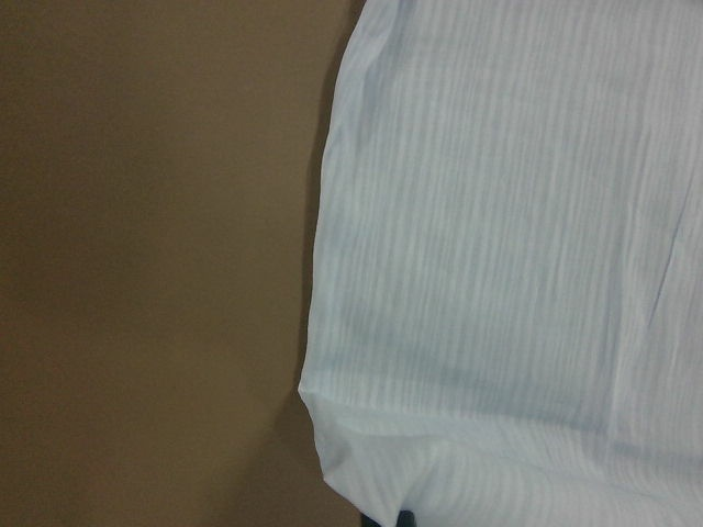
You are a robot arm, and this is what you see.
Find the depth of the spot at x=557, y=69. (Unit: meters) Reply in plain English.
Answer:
The camera sees the spot at x=557, y=69 at a depth of 0.237 meters.
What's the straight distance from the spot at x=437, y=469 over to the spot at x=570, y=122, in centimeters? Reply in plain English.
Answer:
A straight line from the spot at x=437, y=469 to the spot at x=570, y=122 would be 16.7 centimeters long.
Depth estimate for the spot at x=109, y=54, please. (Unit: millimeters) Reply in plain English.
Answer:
The spot at x=109, y=54 appears at a camera distance of 220 millimeters.
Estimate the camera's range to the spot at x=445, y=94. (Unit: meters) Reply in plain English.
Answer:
The spot at x=445, y=94 sits 0.232 meters from the camera.
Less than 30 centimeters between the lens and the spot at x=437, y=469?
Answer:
yep
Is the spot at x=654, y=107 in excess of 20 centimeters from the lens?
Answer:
yep
